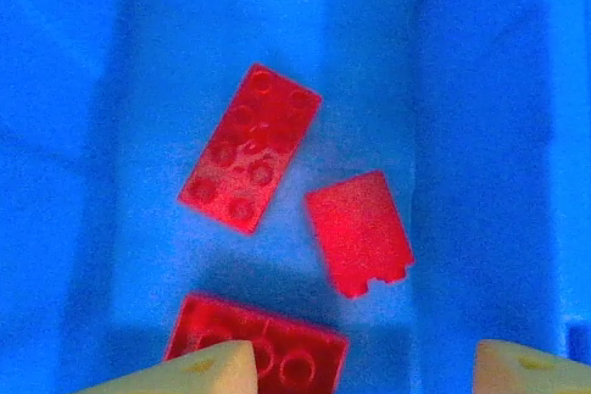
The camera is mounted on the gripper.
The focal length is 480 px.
Q: Would a 0.23 m forward shift leave the gripper's fingertips short of the red lego at (240,167)? Answer yes or no.
A: No
Q: State whether the red lego at (240,167) appears to the left or right of the gripper in the photo.
A: left
